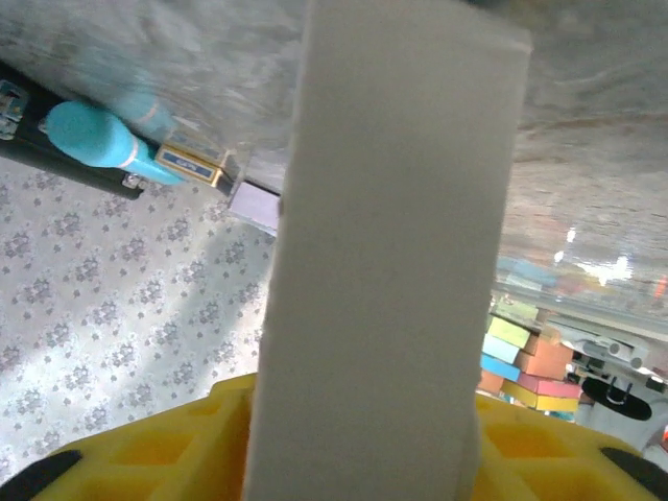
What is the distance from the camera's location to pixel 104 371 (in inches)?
29.97

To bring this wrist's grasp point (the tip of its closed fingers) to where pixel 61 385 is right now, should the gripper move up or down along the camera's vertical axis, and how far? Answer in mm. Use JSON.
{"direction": "down", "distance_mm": 213}

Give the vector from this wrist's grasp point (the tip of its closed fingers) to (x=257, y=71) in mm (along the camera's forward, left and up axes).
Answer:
(30, 25, 90)

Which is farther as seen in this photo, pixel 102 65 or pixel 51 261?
pixel 51 261

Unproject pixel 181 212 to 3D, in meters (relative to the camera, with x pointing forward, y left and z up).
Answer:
(0.775, 0.294, 0.074)

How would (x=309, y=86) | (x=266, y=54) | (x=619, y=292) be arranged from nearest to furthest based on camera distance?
1. (x=309, y=86)
2. (x=266, y=54)
3. (x=619, y=292)

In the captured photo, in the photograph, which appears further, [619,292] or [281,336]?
[619,292]

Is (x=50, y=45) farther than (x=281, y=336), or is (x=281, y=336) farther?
(x=50, y=45)

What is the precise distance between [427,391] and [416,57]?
0.045 meters

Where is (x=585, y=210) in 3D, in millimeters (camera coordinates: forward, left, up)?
(126, -78, 13)

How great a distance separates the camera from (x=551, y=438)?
69mm

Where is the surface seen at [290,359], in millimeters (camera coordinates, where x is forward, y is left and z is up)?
(55, 6, -15)

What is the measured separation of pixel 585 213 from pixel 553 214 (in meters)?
0.013

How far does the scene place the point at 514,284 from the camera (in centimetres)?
34.2

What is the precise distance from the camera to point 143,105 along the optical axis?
0.811 feet

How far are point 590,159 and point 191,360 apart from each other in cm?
82.3

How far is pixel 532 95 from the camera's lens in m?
0.079

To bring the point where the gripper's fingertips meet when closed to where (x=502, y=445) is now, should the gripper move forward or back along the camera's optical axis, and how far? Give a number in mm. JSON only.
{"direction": "back", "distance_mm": 22}

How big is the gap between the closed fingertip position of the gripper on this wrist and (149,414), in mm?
835

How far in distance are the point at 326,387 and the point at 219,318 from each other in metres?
0.799

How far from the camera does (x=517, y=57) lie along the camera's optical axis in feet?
0.179

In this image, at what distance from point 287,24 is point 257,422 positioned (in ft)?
0.269

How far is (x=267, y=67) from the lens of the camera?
118 mm

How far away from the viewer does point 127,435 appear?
2.77 inches

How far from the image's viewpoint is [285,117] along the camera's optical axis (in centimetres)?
15.7

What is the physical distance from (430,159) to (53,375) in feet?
2.942

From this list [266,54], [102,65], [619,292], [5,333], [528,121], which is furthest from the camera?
[5,333]
